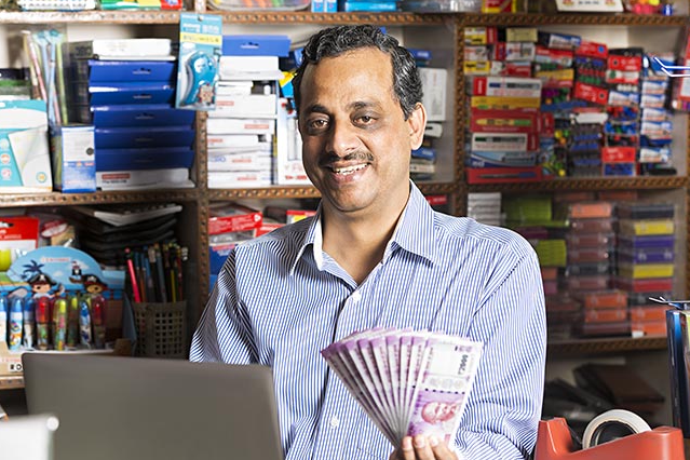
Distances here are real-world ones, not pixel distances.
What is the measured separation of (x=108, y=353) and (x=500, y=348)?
1.61 m

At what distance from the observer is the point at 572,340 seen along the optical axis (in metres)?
4.07

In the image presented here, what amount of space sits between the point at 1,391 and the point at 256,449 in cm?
239

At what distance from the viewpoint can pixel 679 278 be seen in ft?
13.9

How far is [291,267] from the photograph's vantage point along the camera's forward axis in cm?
242

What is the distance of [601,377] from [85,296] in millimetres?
1821

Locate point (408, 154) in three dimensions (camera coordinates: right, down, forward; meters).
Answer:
(0.13, -0.15, 2.46)

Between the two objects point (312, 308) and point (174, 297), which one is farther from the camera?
point (174, 297)

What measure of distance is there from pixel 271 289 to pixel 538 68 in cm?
197

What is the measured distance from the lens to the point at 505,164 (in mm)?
4016

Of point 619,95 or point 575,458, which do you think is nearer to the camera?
point 575,458

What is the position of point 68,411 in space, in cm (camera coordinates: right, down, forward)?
(-37, 24, 162)

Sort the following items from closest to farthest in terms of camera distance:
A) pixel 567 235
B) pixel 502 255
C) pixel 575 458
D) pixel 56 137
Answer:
pixel 575 458
pixel 502 255
pixel 56 137
pixel 567 235

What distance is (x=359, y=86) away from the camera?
2385 millimetres

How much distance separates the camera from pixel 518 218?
13.5ft

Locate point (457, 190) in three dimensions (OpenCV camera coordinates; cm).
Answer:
(36, -13, 394)

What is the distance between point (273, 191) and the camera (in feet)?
12.2

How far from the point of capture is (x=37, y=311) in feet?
11.5

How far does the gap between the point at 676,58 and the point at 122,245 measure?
79.3 inches

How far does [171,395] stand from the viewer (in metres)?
1.57

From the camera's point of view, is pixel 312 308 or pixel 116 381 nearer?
pixel 116 381

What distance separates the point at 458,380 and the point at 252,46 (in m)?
2.13

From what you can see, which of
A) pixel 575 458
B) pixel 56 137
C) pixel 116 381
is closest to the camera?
pixel 116 381
